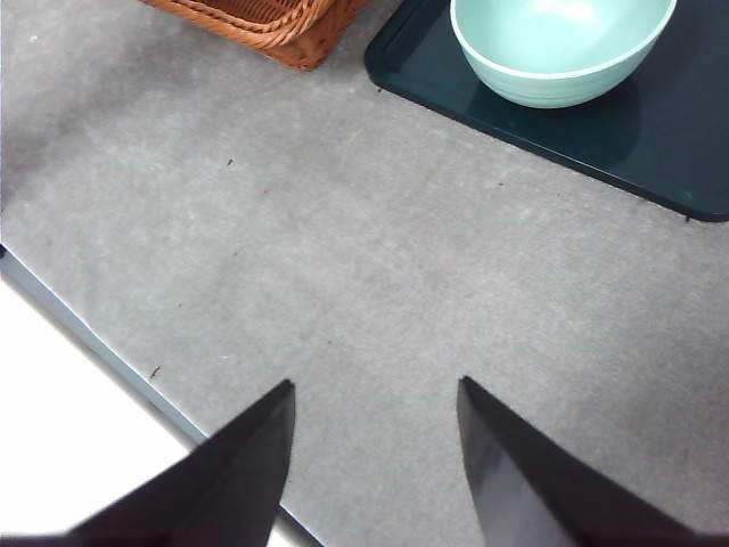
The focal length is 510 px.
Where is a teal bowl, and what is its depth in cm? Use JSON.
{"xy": [548, 54], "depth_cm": 34.0}
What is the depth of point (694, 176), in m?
0.286
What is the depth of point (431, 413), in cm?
27.9
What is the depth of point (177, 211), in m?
0.379
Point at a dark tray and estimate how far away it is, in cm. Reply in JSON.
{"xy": [652, 137], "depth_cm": 30.2}
